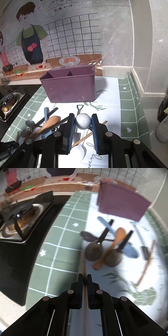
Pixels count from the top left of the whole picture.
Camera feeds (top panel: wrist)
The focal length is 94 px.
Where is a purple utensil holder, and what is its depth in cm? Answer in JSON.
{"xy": [69, 86], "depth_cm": 29.7}
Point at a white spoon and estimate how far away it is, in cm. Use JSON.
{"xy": [78, 153], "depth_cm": 19.2}
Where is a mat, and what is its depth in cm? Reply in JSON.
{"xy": [129, 110], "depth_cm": 26.7}
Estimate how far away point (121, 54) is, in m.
0.371
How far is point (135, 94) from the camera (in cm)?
28.2
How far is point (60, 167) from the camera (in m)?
0.163
